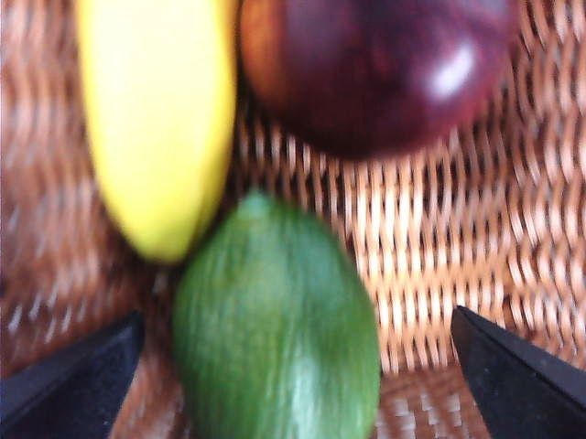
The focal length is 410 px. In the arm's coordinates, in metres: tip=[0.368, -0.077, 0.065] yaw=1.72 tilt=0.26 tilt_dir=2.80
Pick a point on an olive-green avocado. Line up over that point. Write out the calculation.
Olive-green avocado: at (276, 320)
Going straight down, the gripper lands at: (303, 319)
Offset right in the image ≈ -0.009 m
Offset up in the image ≈ 0.009 m
Image right, in the arm's axes = (cos(yaw), sin(yaw)) = (cos(1.72), sin(1.72)) = (-0.149, 0.989)
Image up, in the arm's axes = (-sin(yaw), cos(yaw)) = (-0.989, -0.149)
Move = offset right * image right + offset up * image up = -0.009 * (-0.149, 0.989) + 0.009 * (-0.989, -0.149) = (-0.008, -0.010) m
New position = tip + move = (0.368, -0.077) + (-0.008, -0.010) = (0.360, -0.087) m
Length of the move = sqrt((-0.008)^2 + (-0.010)^2) = 0.013 m
Lined up before moving (within 0.02 m)? 0.013 < 0.02, so yes
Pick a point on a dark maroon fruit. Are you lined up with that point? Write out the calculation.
Dark maroon fruit: at (375, 64)
Going straight down, the gripper lands at: (303, 319)
Offset right in the image ≈ 0.013 m
Offset up in the image ≈ 0.068 m
Image right, in the arm's axes = (cos(yaw), sin(yaw)) = (cos(1.72), sin(1.72)) = (-0.149, 0.989)
Image up, in the arm's axes = (-sin(yaw), cos(yaw)) = (-0.989, -0.149)
Move = offset right * image right + offset up * image up = 0.013 * (-0.149, 0.989) + 0.068 * (-0.989, -0.149) = (-0.069, 0.003) m
New position = tip + move = (0.368, -0.077) + (-0.069, 0.003) = (0.299, -0.074) m
Length of the move = sqrt((-0.069)^2 + 0.003^2) = 0.069 m
Lined up (within 0.02 m)? 0.069 >= 0.02, so no
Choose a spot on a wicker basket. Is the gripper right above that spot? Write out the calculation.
Wicker basket: at (439, 238)
Going straight down, the gripper lands at: (303, 319)
Offset right in the image ≈ 0.058 m
Offset up in the image ≈ 0.017 m
Image right, in the arm's axes = (cos(yaw), sin(yaw)) = (cos(1.72), sin(1.72)) = (-0.149, 0.989)
Image up, in the arm's axes = (-sin(yaw), cos(yaw)) = (-0.989, -0.149)
Move = offset right * image right + offset up * image up = 0.058 * (-0.149, 0.989) + 0.017 * (-0.989, -0.149) = (-0.025, 0.055) m
New position = tip + move = (0.368, -0.077) + (-0.025, 0.055) = (0.343, -0.022) m
Length of the move = sqrt((-0.025)^2 + 0.055^2) = 0.060 m
Lined up (within 0.02 m)? 0.060 >= 0.02, so no
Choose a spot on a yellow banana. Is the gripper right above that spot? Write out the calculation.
Yellow banana: at (157, 120)
Going straight down, the gripper lands at: (303, 319)
Offset right in the image ≈ -0.037 m
Offset up in the image ≈ 0.057 m
Image right, in the arm's axes = (cos(yaw), sin(yaw)) = (cos(1.72), sin(1.72)) = (-0.149, 0.989)
Image up, in the arm's axes = (-sin(yaw), cos(yaw)) = (-0.989, -0.149)
Move = offset right * image right + offset up * image up = -0.037 * (-0.149, 0.989) + 0.057 * (-0.989, -0.149) = (-0.051, -0.045) m
New position = tip + move = (0.368, -0.077) + (-0.051, -0.045) = (0.317, -0.122) m
Length of the move = sqrt((-0.051)^2 + (-0.045)^2) = 0.068 m
Lined up (within 0.02 m)? 0.068 >= 0.02, so no
